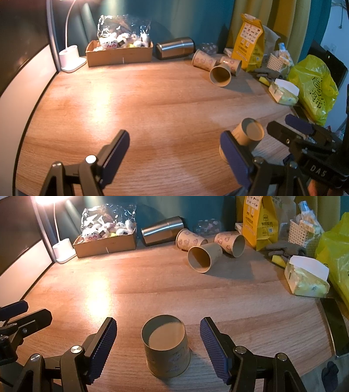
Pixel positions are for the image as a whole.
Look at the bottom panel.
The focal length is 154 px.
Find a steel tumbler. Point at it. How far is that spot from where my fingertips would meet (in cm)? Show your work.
Where the fingertips would meet: pixel (160, 321), depth ≈ 12.9 cm
Steel tumbler: pixel (162, 233), depth ≈ 53.3 cm
Ahead = object depth - fingertip depth = 53.3 - 12.9 = 40.4 cm
Right of the fingertips ≈ 1.1 cm
Down from the fingertips ≈ -20.0 cm
Distance = √(ahead² + right² + down²) = √(40.4² + 1.1² + (-20.0)²) = 45.1 cm
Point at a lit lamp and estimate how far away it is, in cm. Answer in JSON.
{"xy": [61, 250], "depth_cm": 56.4}
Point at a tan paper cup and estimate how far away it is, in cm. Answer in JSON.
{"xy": [166, 347], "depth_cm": 15.8}
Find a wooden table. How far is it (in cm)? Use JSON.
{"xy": [235, 295], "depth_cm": 30.5}
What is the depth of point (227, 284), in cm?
33.8
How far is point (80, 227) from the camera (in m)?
0.588
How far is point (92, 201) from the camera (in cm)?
52.9
